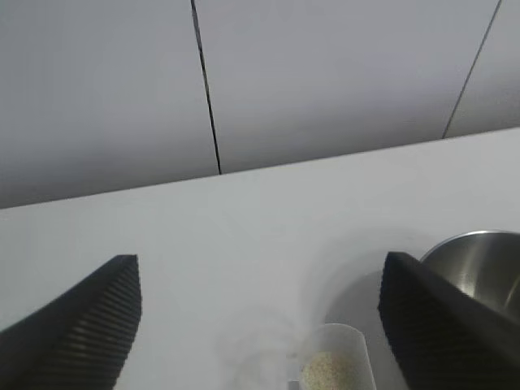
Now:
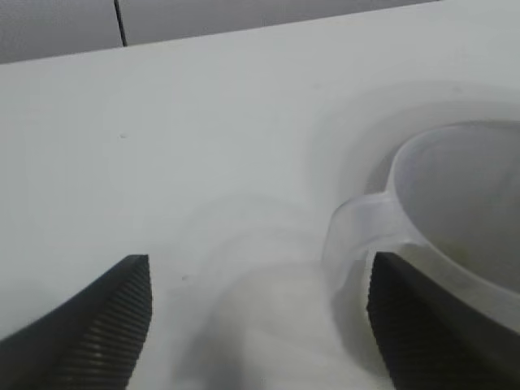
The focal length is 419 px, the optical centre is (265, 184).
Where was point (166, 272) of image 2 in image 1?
[211, 328]
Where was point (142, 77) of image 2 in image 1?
[209, 191]
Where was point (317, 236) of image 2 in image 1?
[286, 318]
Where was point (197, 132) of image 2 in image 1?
[236, 239]
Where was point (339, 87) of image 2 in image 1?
[326, 210]
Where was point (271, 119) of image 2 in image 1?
[279, 232]
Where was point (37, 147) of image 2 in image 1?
[153, 242]
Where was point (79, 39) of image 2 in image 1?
[173, 143]
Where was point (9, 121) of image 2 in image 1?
[138, 221]
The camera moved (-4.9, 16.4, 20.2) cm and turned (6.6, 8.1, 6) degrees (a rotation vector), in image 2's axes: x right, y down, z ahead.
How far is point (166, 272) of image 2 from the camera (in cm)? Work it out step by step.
Match in image 1: (211, 328)
Lens distortion: small
With the camera's turn undone = (211, 328) rotated by (-6.6, -8.1, -6) degrees = (164, 398)
Disparity in y = 398 - 272 = 126 px
Pixels from centre = 398 - 184 = 214 px
Depth = (focal length × move down - pixels from centre × move ahead) / disparity = (419 × 16.4 - 214 × 20.2) / 126 = (6871.6 - 4322.8) / 126 = 2548.8 / 126 = 20.2 cm
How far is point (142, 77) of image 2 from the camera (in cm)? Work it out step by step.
Match in image 1: (209, 191)
Lens distortion: small
With the camera's turn undone = (209, 191) rotated by (-6.6, -8.1, -6) degrees = (150, 250)
Disparity in y = 250 - 77 = 173 px
Pixels from centre = 250 - 184 = 66 px
Depth = (focal length × move down - pixels from centre × move ahead) / disparity = (419 × 16.4 - 66 × 20.2) / 173 = (6871.6 - 1333.2) / 173 = 5538.4 / 173 = 32.0 cm
